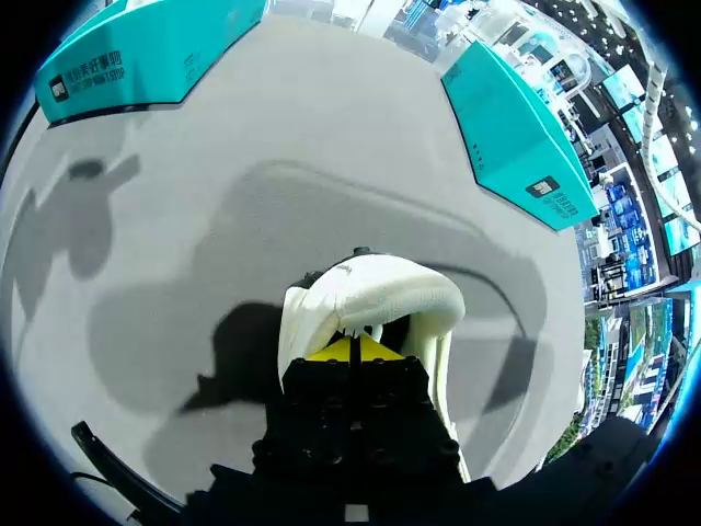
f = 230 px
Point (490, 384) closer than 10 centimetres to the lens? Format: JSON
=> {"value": false}
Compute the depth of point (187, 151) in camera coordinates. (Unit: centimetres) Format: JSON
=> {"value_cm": 16.3}
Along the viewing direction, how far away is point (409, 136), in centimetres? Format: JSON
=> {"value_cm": 27.3}
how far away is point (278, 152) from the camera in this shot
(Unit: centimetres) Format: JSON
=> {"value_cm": 19.8}
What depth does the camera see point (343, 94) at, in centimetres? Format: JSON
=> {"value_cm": 25.3}
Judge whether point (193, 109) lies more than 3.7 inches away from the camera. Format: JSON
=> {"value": true}
